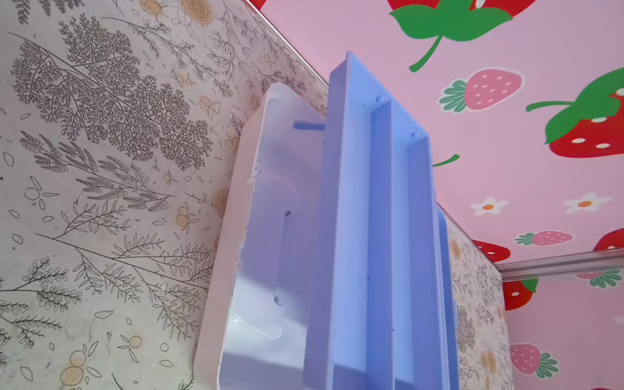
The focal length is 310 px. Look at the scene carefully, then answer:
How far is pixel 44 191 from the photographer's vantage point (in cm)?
18.2

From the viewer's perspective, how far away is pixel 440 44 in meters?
0.48

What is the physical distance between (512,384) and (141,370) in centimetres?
88.2

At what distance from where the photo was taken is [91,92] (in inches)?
8.91

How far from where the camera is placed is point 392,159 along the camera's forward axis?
0.872 ft

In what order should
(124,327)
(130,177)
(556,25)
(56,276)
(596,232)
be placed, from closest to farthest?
(56,276) → (124,327) → (130,177) → (556,25) → (596,232)

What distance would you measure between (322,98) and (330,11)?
9.8 centimetres

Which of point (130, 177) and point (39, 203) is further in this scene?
point (130, 177)

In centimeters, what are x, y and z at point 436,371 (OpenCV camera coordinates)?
(8.7, 11.8, 22.9)

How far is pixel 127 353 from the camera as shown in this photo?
0.19 metres

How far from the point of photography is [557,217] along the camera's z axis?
73.7cm

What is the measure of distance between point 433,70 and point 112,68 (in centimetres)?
42.5

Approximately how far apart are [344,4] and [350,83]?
0.22 metres

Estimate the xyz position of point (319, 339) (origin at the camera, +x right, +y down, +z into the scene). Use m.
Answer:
(0.003, 0.073, 0.163)

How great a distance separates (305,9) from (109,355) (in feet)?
1.44

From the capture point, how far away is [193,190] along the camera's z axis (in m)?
0.27

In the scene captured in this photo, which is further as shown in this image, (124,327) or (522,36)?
(522,36)

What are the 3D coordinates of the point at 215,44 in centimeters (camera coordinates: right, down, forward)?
(-10.7, -15.0, 34.3)

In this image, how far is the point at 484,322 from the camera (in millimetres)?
698

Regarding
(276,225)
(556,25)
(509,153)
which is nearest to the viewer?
(276,225)

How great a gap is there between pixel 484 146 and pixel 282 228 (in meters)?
0.43

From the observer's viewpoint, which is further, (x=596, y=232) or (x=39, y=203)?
(x=596, y=232)

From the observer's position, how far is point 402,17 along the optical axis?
0.45 meters
